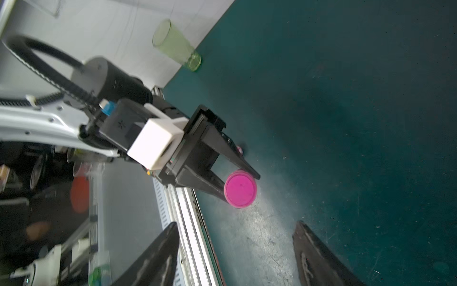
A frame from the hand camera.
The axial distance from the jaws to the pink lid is two inches.
